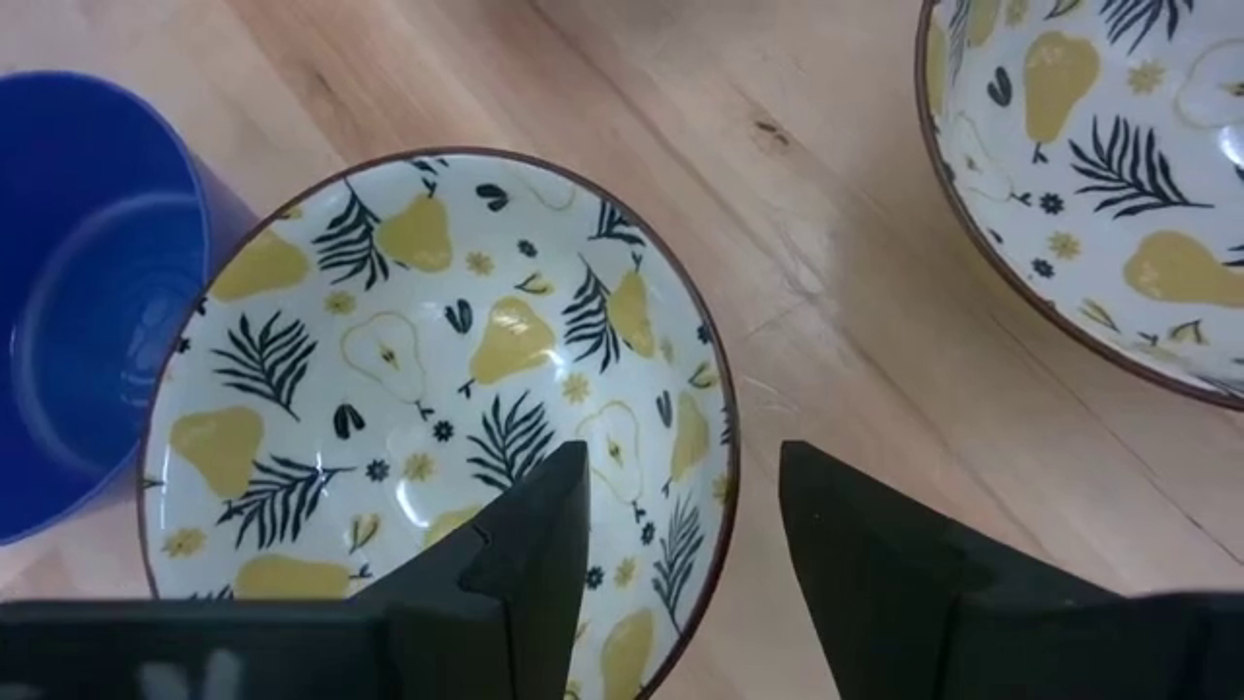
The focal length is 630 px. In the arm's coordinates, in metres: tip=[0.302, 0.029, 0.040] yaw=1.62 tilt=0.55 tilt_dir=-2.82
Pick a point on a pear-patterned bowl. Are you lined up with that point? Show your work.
Pear-patterned bowl: at (436, 380)
Spot straight below the gripper: (690, 459)
Gap right in the image ~ -0.065 m
Gap up in the image ~ 0.020 m
Image right, in the arm's axes = (cos(yaw), sin(yaw)) = (cos(1.62), sin(1.62)) = (-0.049, 0.999)
Image up, in the arm's axes = (-sin(yaw), cos(yaw)) = (-0.999, -0.049)
Move = gap right * image right + gap up * image up = -0.065 * (-0.049, 0.999) + 0.020 * (-0.999, -0.049) = (-0.017, -0.066) m
Target = tip + move = (0.302, 0.029) + (-0.017, -0.066) = (0.285, -0.037) m
Distance to move = sqrt((-0.017)**2 + (-0.066)**2) = 0.068 m
Lined up (within 0.02 m)? 0.068 >= 0.02, so no
